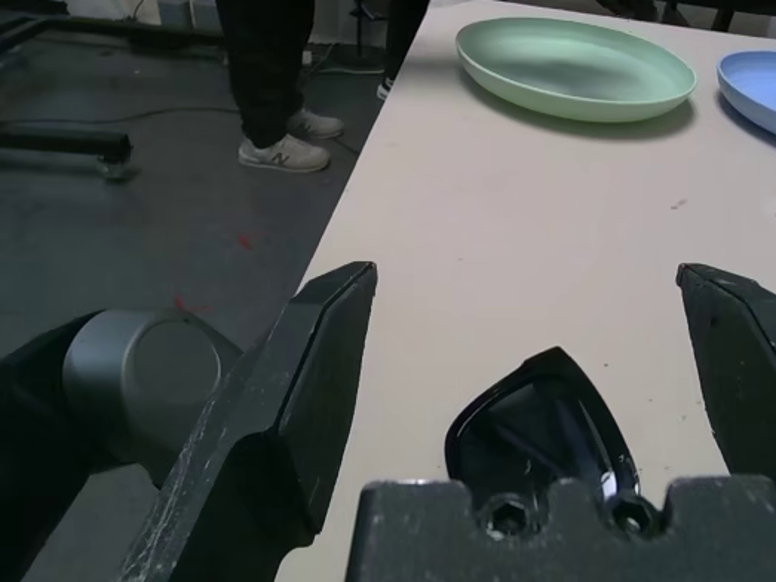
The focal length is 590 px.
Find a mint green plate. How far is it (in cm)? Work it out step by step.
Location: (558, 67)
Edge pixels: (459, 51), (692, 90)
Size in pixels = √((692 - 459)² + (90 - 51)²) = 236 px
Actual size ≈ 18.4 cm
Distance = focal length · actual size / size in pixels = 590 · 18.4 / 236 = 46.0 cm
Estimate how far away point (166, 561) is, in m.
0.061
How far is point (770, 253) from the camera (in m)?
0.303
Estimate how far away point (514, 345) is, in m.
0.224
